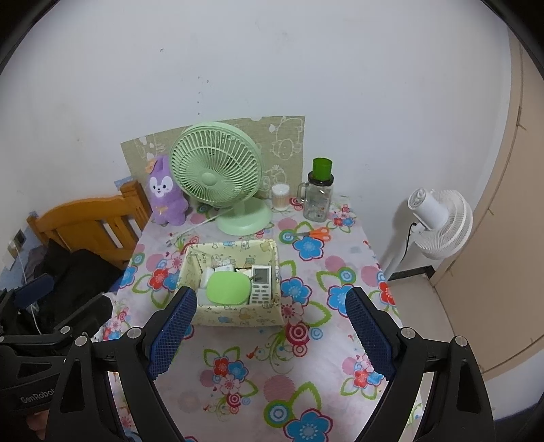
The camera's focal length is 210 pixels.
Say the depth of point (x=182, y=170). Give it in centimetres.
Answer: About 40.6 centimetres
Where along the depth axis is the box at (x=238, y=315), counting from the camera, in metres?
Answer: About 0.344 metres
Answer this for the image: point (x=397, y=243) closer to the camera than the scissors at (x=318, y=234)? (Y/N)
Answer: N
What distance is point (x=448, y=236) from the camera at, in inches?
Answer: About 21.1 inches
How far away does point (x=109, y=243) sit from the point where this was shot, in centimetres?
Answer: About 77.9 centimetres
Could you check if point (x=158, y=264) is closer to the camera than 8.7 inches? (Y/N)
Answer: N
